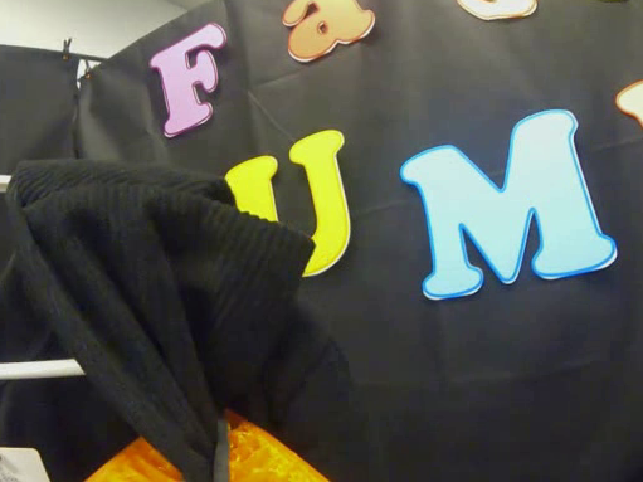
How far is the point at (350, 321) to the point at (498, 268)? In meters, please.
approx. 0.291 meters

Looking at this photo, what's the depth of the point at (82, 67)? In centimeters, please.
approx. 116.1 centimeters

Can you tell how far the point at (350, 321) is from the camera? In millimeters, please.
approx. 736 millimeters

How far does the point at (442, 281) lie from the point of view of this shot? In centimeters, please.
approx. 66.8 centimeters

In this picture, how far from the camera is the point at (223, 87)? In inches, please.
approx. 36.9 inches

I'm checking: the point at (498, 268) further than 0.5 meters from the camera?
yes

